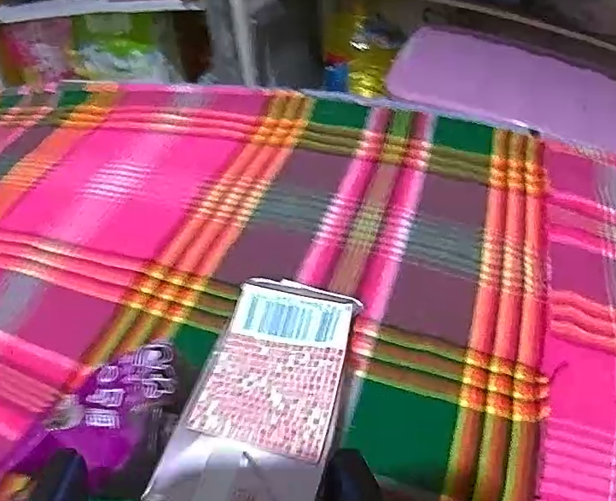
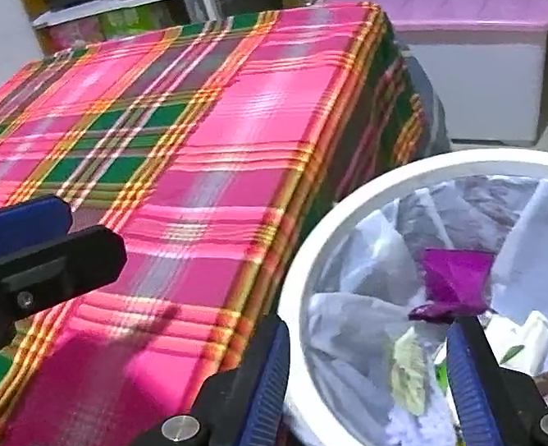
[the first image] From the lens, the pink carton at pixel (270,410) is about 0.119 meters away.
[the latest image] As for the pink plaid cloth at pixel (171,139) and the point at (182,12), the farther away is the point at (182,12).
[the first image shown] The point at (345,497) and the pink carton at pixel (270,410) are 0.030 meters apart.
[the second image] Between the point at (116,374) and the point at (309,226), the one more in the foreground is the point at (116,374).
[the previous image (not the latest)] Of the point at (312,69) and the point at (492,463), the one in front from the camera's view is the point at (492,463).
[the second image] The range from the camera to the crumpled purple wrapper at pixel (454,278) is 0.351 meters.
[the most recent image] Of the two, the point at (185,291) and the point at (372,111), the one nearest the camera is the point at (185,291).
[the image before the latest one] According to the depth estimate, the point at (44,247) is 0.245 meters from the camera.
